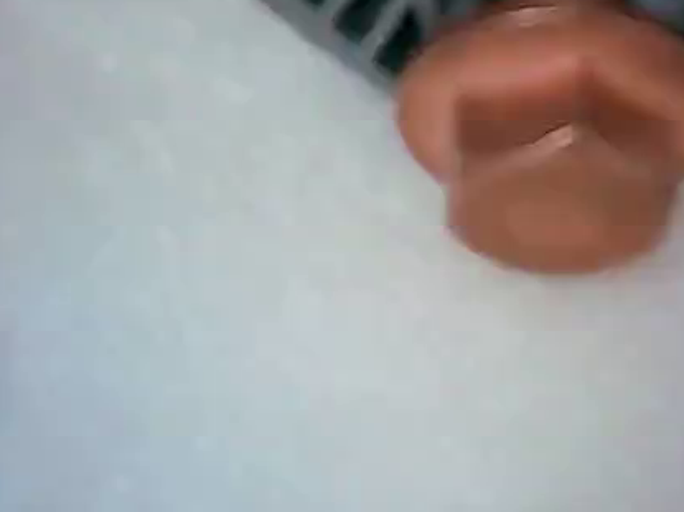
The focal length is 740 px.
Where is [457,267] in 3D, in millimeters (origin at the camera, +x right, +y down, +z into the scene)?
(23, 2, 147)

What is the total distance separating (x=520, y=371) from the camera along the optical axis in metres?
0.152

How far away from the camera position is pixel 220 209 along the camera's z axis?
0.499 ft

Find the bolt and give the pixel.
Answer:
[557,129]

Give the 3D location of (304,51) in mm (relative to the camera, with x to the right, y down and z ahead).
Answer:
(-7, -37, 138)

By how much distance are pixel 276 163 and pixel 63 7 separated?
49mm

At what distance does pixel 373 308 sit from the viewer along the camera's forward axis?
0.154 meters

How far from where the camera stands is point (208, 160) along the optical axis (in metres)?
0.149

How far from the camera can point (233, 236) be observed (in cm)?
15.4

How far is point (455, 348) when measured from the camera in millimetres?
153

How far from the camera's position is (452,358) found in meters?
0.154

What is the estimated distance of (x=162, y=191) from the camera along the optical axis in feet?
0.503
